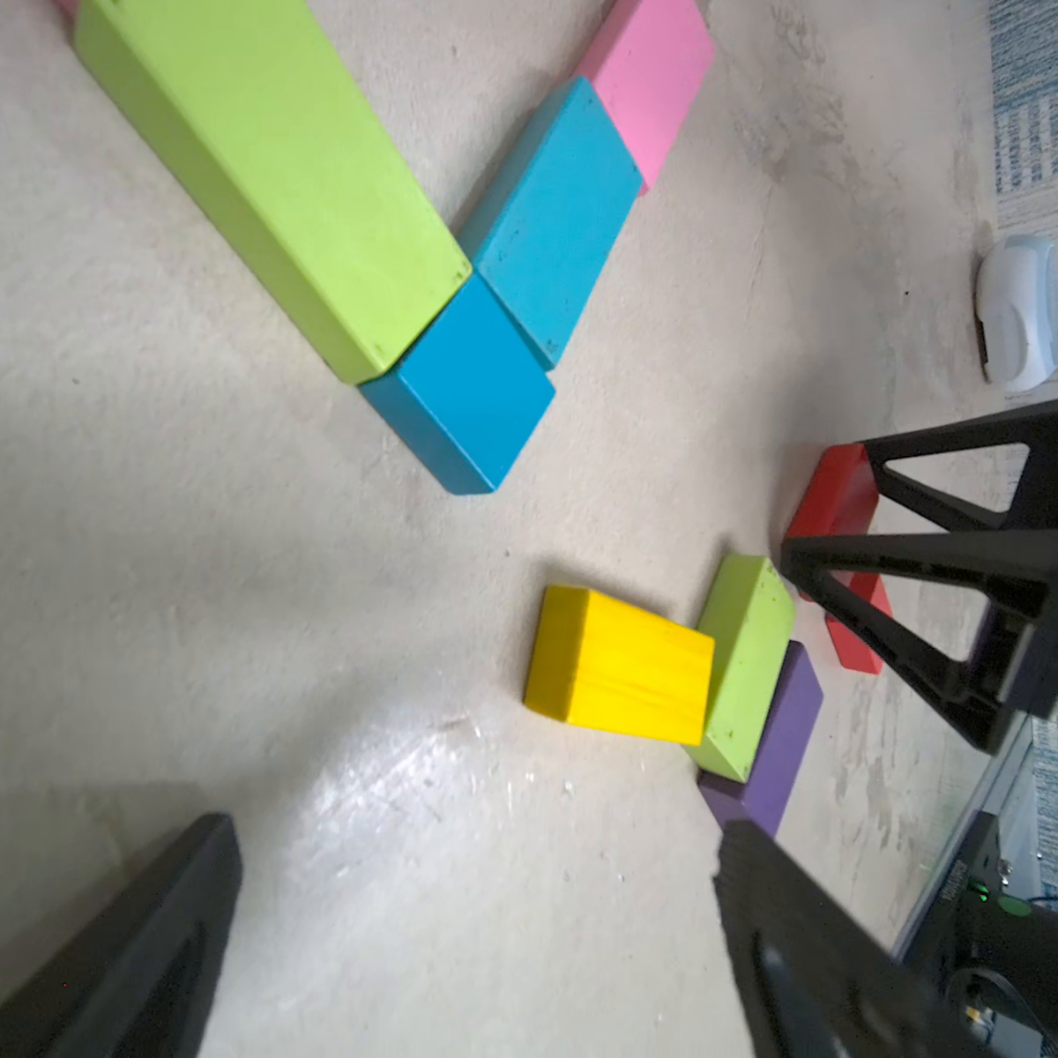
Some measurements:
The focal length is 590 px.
* **the teal block located at (461, 398) width:** 3.1cm.
* **spatial distance the yellow block located at (620, 670) to the lime green block located at (226, 78):** 12.8cm.
